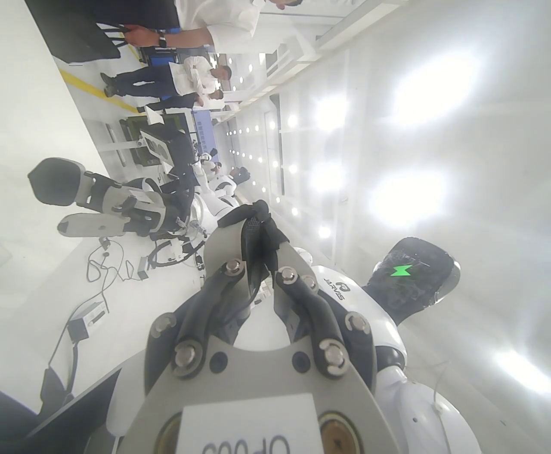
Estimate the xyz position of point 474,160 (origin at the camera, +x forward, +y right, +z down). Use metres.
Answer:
(2.670, 2.914, -0.911)

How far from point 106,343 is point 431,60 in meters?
5.06

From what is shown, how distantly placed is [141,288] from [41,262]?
6.696ft

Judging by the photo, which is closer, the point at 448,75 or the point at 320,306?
the point at 320,306

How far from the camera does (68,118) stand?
1.599 ft

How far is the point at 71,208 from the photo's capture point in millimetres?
422

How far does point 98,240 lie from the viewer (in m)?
1.57

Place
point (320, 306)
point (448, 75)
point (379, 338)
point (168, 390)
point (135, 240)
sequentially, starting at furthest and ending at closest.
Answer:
1. point (448, 75)
2. point (135, 240)
3. point (379, 338)
4. point (320, 306)
5. point (168, 390)

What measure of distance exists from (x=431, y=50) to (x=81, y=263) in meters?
4.87

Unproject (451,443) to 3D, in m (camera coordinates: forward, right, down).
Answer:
(0.281, 0.274, 0.319)

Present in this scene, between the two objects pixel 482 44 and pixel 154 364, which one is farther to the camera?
pixel 482 44

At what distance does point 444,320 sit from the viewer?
11.283ft

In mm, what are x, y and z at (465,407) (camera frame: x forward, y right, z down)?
(3335, 3478, 3162)

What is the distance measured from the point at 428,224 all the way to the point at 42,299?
4616mm

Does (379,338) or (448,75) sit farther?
(448,75)

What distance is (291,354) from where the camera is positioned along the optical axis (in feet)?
0.21

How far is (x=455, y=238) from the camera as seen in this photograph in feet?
10.04

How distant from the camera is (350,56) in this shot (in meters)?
3.78

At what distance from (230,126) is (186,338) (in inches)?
312.23

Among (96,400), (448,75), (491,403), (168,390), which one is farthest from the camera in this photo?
(491,403)

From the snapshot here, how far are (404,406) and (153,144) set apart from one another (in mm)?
569

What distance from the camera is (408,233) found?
11.750 feet

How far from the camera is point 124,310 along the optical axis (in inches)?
65.70
